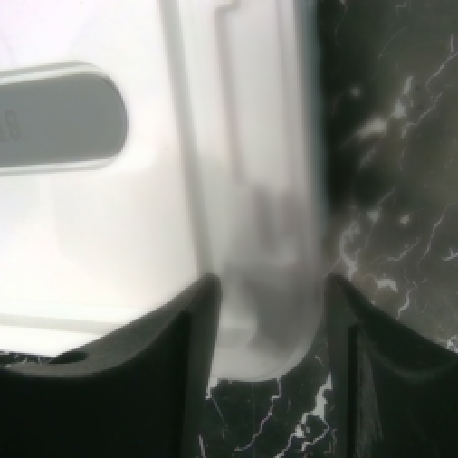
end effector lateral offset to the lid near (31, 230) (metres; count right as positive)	-0.110
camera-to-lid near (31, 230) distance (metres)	0.186
